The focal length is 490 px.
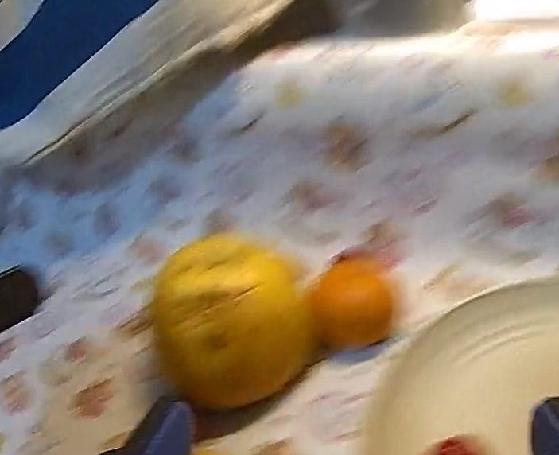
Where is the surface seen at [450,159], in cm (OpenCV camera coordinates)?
(9.6, -4.0, 26.5)

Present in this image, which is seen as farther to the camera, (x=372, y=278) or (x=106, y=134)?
(x=106, y=134)

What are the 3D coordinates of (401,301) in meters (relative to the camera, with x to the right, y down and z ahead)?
(0.074, 0.045, 0.288)

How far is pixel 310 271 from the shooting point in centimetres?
33.3

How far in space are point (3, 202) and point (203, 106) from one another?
335mm

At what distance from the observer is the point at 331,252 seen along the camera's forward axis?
332mm

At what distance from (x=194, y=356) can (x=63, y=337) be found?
0.600 ft

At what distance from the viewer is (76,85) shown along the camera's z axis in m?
0.326

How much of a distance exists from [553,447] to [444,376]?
13.7cm

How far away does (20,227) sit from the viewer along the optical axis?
0.495 meters

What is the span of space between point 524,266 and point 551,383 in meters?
0.091

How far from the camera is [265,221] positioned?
14.06 inches

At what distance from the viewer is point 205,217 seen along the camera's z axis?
0.385 metres

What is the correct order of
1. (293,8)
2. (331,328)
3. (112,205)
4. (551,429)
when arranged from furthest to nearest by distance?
(112,205) → (293,8) → (331,328) → (551,429)

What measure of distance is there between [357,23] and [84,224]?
32.1cm

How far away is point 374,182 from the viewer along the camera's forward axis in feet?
0.981

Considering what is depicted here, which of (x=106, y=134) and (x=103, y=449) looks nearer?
(x=103, y=449)

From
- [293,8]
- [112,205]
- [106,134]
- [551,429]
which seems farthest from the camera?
[112,205]

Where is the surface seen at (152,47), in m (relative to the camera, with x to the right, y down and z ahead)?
(-0.083, -0.113, 0.287)

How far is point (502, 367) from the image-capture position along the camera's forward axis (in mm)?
213

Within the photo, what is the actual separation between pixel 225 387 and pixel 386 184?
15.7 cm

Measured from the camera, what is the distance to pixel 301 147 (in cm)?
31.1

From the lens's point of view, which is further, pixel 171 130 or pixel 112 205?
pixel 112 205
